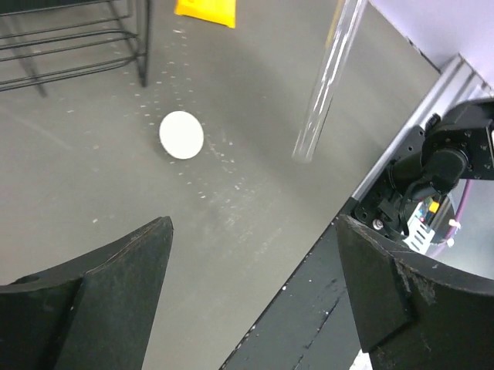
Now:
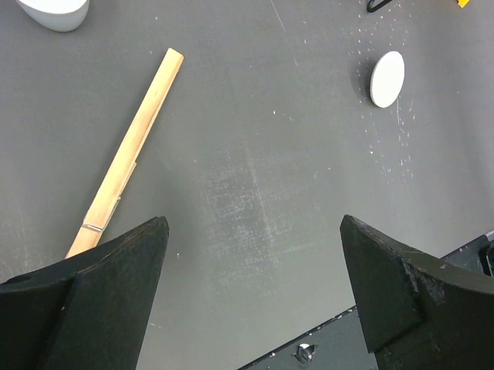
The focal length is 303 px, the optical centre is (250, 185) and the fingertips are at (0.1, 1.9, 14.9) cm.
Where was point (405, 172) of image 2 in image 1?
[245, 192]
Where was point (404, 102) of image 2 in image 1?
[214, 136]
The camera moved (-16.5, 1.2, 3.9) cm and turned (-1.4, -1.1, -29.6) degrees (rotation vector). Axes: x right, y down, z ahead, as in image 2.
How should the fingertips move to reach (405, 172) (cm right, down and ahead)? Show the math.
In image 1: (245, 192)
Lens distortion: small
Without the rotation = (245, 192) rotated by (1.4, 1.1, 29.6) degrees = (250, 183)
Parallax in x = 250 − 405 = -155 px
Pixels from centre = 250 − 250 = 0 px
Depth = (focal length × move right − pixels from centre × move ahead) ÷ parallax = (303 × (-16.5) − 0 × 3.9) ÷ (-155) = (-4999.5 − 0) ÷ (-155) = -4999.5 ÷ (-155) = 32.3 cm
Right of the camera ≈ 16.7 cm
Down from the camera ≈ -1.4 cm
From the fingertips = (right, down, depth) − fingertips = (16.7, -1.4, 32.3) − (0.1, 1.9, 14.9) = (16.6, -3.3, 17.4) cm
Is that point where the fingertips would close? no
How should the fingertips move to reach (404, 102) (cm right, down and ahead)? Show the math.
In image 1: (214, 136)
Lens distortion: small
Without the rotation = (214, 136) rotated by (1.4, 1.1, 29.6) degrees = (250, 119)
Parallax in x = 250 − 404 = -154 px
Pixels from centre = 250 − 250 = 0 px
Depth = (focal length × move right − pixels from centre × move ahead) ÷ parallax = (303 × (-16.5) − 0 × 3.9) ÷ (-154) = (-4999.5 − 0) ÷ (-154) = -4999.5 ÷ (-154) = 32.5 cm
Right of the camera ≈ 16.6 cm
Down from the camera ≈ -9.1 cm
From the fingertips = (right, down, depth) − fingertips = (16.6, -9.1, 32.5) − (0.1, 1.9, 14.9) = (16.5, -11.0, 17.6) cm
Is that point where the fingertips would close? no
